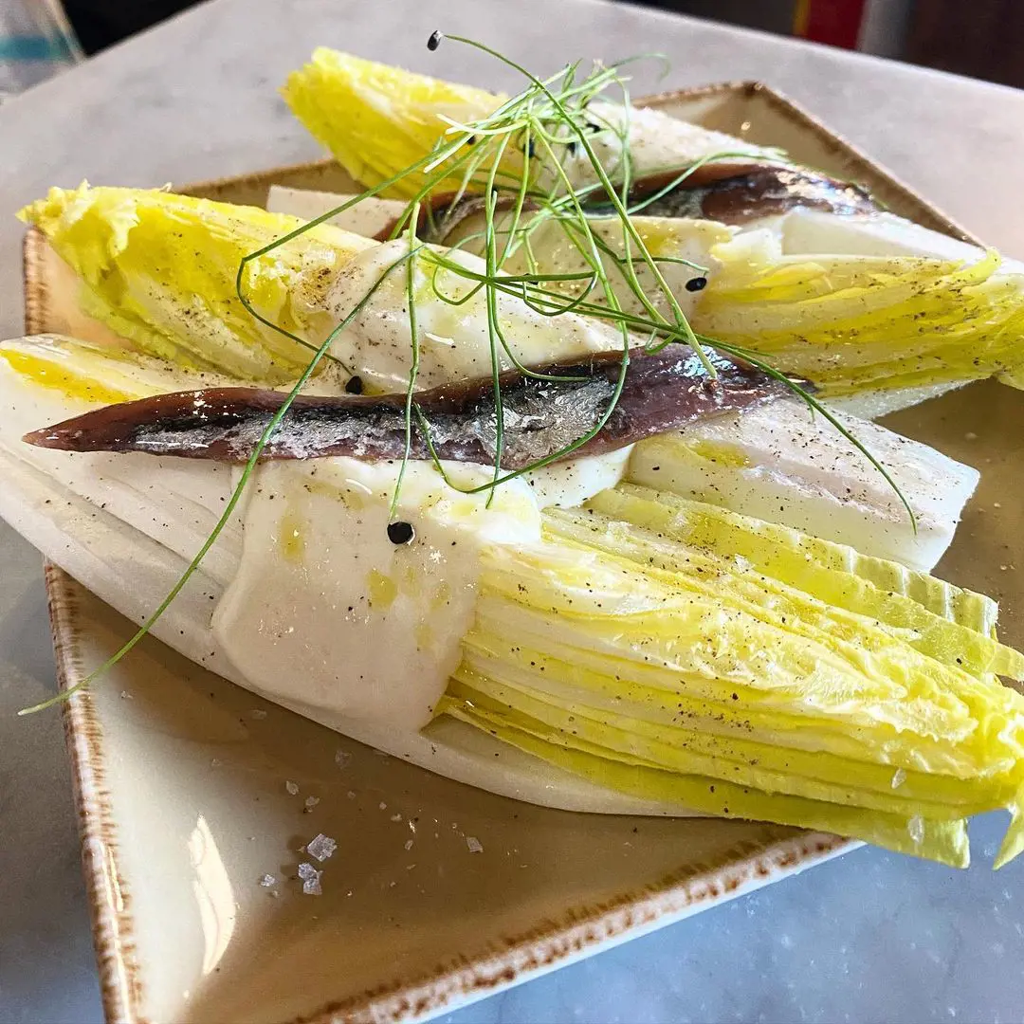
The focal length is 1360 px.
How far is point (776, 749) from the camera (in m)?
0.16
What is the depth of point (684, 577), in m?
0.17
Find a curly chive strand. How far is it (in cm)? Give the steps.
Location: (228, 508)
Edges: (30, 713), (408, 254)
Size in the image = √((408 − 30)² + (713 − 254)²) = 595 px
Physical size ≈ 7.5 cm
Depth = focal length × physical size ÷ size in the image = 1360 × 7.5 ÷ 595 = 17.1 cm
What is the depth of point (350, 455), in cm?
17.3
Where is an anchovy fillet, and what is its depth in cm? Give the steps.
Location: (434, 411)
Edges: (29, 442), (782, 391)
Size in the image = √((782 − 29)² + (442 − 391)²) = 755 px
Physical size ≈ 10.0 cm
Depth = focal length × physical size ÷ size in the image = 1360 × 10.0 ÷ 755 = 18.0 cm
